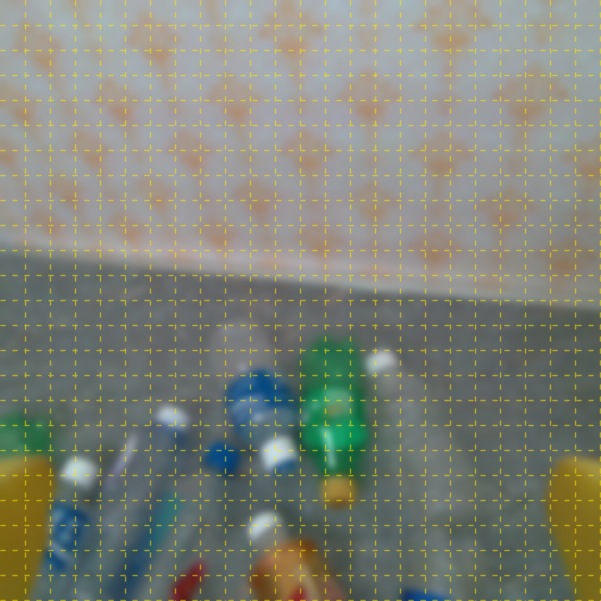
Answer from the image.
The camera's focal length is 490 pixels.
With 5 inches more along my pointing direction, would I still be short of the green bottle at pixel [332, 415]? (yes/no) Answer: yes
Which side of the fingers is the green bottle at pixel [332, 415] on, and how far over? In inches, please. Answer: 1.1 right
